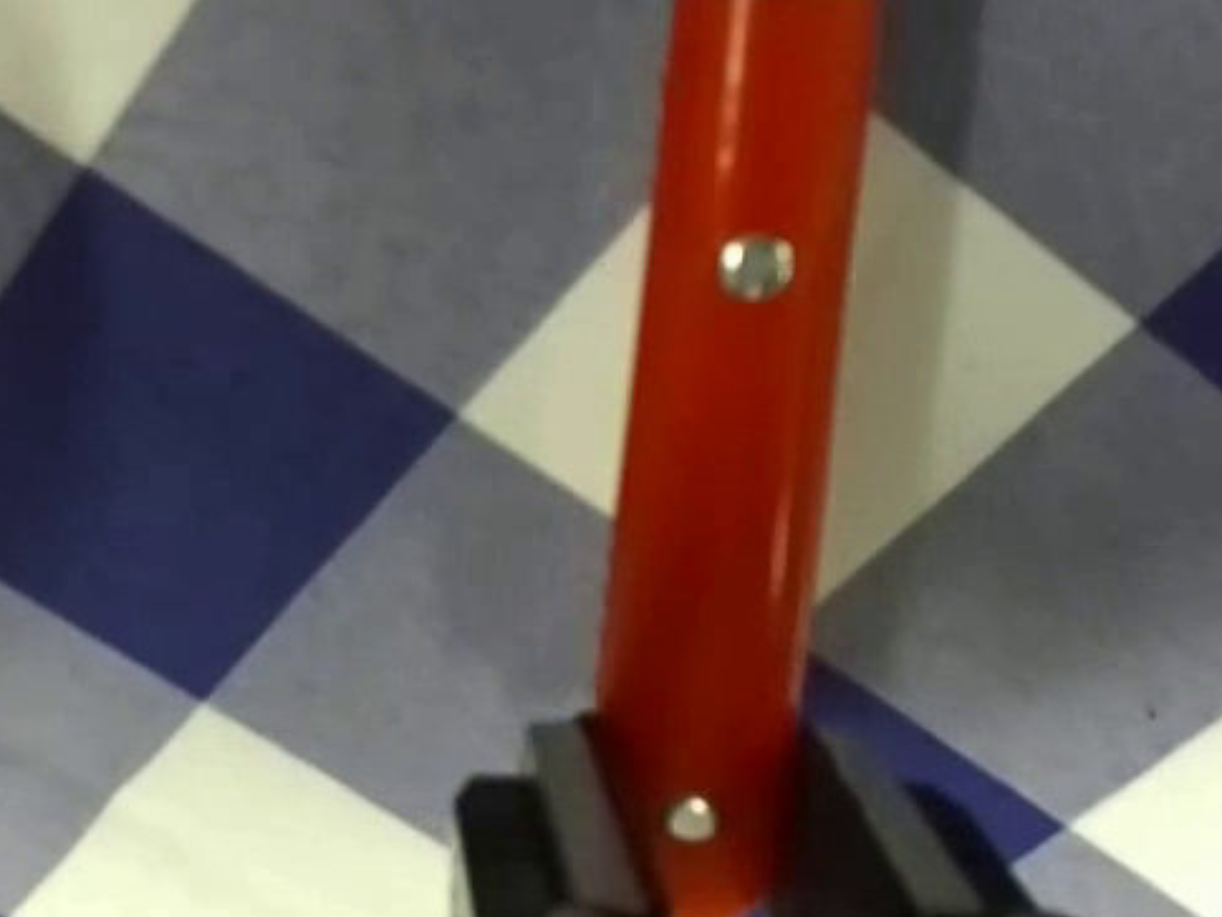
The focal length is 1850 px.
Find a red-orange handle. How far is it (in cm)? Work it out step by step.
Location: (771, 49)
Opposite edges: (626, 441), (827, 464)
Size in the image = √((827 - 626)² + (464 - 441)²) = 202 px
Physical size ≈ 1.6 cm
Distance = focal length × physical size / size in the image = 1850 × 1.6 / 202 = 14.7 cm
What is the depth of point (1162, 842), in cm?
19.2
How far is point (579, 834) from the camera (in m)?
0.148
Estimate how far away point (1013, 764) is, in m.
0.188
